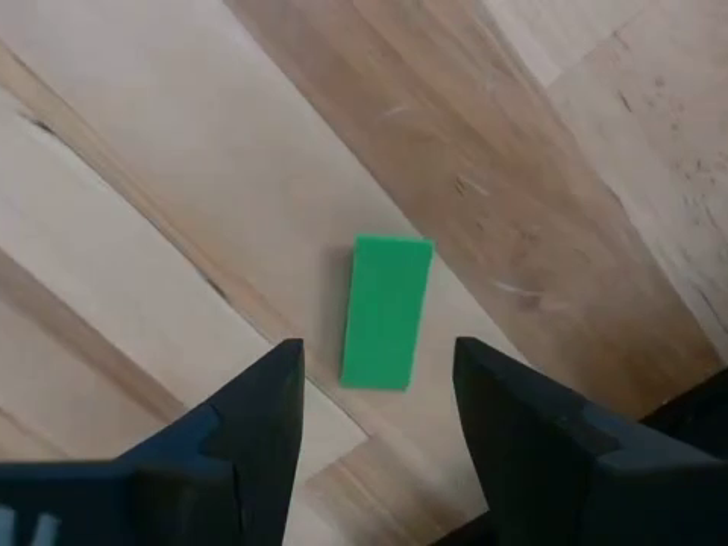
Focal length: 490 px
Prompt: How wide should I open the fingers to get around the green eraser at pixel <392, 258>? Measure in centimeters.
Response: 2.0 cm

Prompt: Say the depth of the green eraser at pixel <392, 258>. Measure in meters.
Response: 0.128 m

